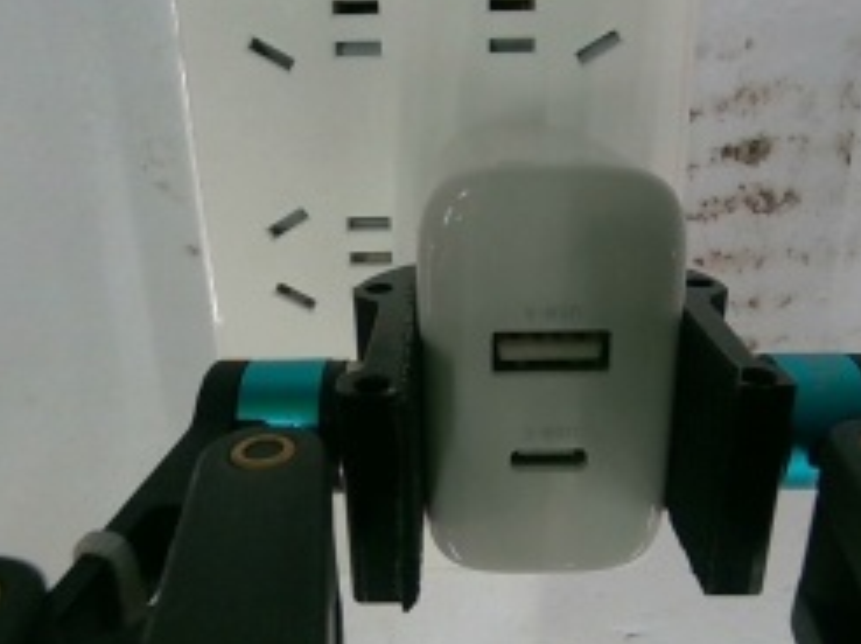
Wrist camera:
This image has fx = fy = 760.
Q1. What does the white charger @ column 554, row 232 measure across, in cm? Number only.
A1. 3.0

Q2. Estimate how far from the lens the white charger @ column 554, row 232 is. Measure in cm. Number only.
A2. 8.8

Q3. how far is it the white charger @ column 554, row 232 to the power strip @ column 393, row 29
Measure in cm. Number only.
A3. 5.6

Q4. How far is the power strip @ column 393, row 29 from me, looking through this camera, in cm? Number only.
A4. 12.4

